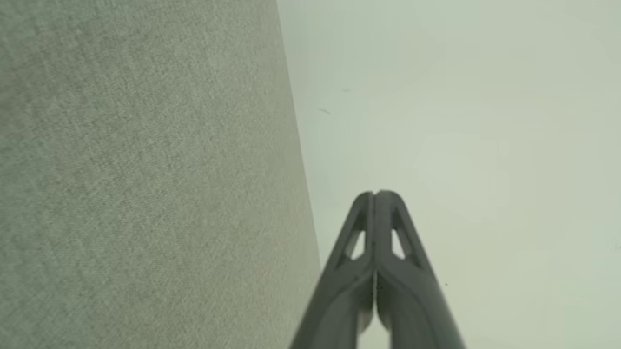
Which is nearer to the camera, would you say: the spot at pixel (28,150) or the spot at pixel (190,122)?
Should be the spot at pixel (28,150).
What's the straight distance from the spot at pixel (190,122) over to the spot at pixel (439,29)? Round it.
That's roughly 35 centimeters.
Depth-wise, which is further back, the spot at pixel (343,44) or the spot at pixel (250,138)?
The farther one is the spot at pixel (343,44).
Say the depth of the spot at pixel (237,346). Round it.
Roughly 32 centimeters from the viewpoint.
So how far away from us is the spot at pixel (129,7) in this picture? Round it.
Its depth is about 20 centimeters.
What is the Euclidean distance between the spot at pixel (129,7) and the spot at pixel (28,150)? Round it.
About 8 centimeters, straight-line.
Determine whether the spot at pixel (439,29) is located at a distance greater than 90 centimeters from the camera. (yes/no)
No
